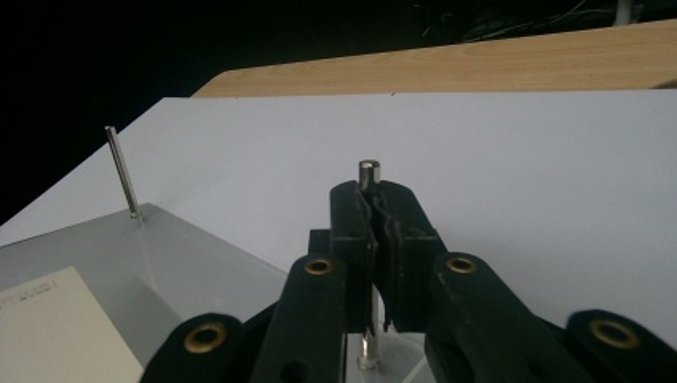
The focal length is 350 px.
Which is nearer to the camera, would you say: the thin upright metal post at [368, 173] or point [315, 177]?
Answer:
It looks like the thin upright metal post at [368, 173] is nearer.
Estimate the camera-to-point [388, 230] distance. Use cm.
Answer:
It's roughly 8.3 centimeters from the lens.
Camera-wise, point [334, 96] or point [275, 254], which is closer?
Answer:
Should be point [275, 254].
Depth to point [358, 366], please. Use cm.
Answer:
Depth: 10.1 centimeters.
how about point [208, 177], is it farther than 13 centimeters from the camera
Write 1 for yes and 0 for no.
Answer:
1
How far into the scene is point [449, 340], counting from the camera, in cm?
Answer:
Depth: 6.7 centimeters.
